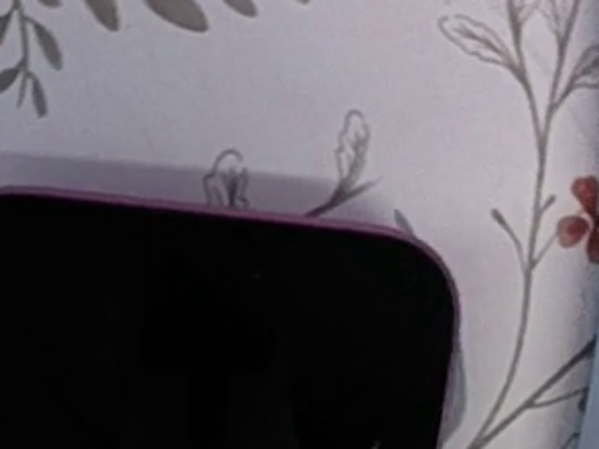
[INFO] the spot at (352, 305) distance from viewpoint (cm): 9
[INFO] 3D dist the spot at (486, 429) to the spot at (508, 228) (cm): 3
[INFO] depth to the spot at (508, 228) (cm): 10
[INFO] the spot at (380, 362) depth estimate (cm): 9
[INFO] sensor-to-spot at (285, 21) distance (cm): 10
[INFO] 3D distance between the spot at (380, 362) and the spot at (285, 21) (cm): 5
